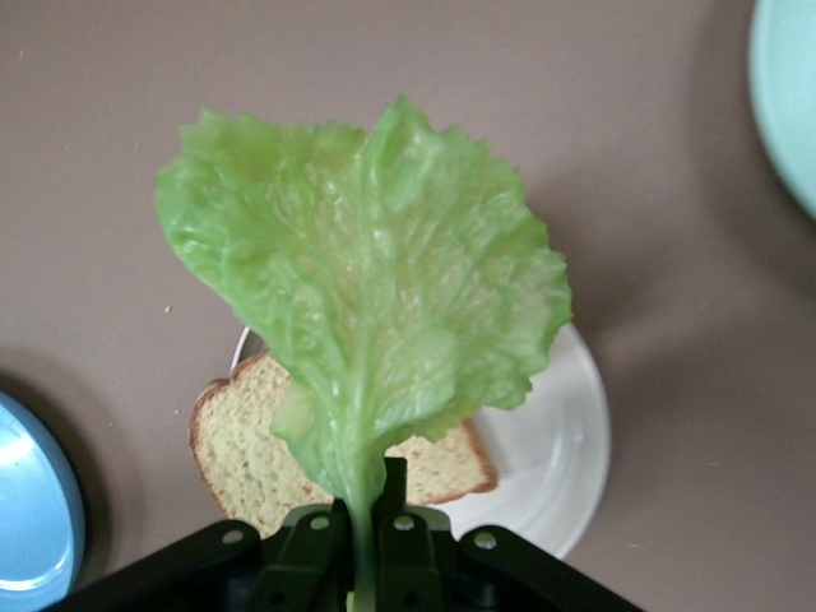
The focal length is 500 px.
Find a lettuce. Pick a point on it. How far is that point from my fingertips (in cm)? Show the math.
Where the fingertips would meet: pixel (378, 487), depth ≈ 16.4 cm
Lettuce: pixel (386, 258), depth ≈ 12.2 cm
Ahead = object depth − fingertip depth = 12.2 − 16.4 = -4.2 cm
Right of the fingertips ≈ 0.5 cm
Down from the fingertips ≈ -7.2 cm
Distance = √(ahead² + right² + down²) = √((-4.2)² + 0.5² + (-7.2)²) = 8.4 cm
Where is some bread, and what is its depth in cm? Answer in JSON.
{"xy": [256, 481], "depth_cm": 25.8}
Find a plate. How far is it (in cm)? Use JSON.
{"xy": [548, 446], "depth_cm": 25.4}
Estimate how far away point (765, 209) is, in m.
0.218
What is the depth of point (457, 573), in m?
0.107
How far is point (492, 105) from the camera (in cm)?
24.2
